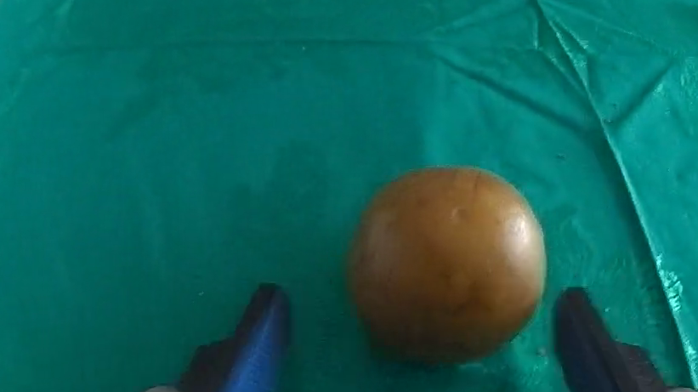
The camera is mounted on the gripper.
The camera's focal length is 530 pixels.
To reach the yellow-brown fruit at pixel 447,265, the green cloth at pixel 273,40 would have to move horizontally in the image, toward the right.
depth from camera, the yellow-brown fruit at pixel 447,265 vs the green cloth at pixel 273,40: closer
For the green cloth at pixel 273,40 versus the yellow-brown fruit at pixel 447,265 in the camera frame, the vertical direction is up.
